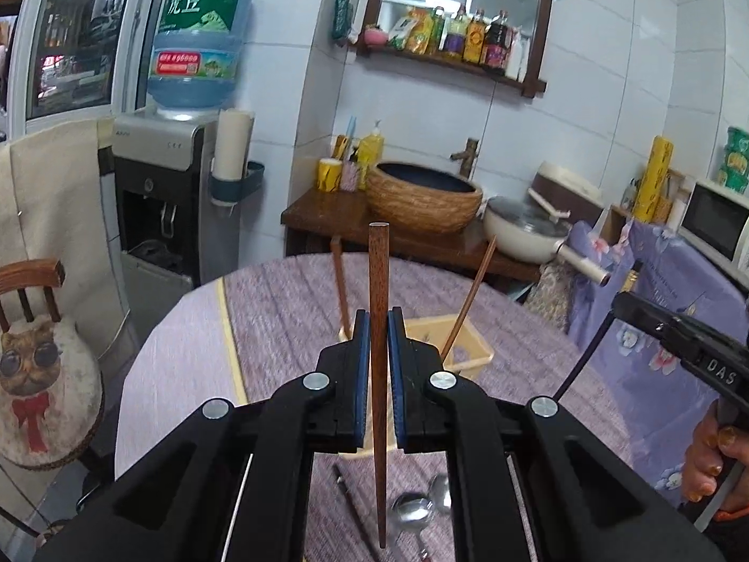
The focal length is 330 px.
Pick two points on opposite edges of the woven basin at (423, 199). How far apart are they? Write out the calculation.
True size ≈ 33.7 cm
Edges: (367, 185), (475, 212)
Size in pixels = √((475 − 367)² + (212 − 185)²) = 111 px
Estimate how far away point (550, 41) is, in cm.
101.5
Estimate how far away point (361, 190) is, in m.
1.225
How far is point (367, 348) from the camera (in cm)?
9.7
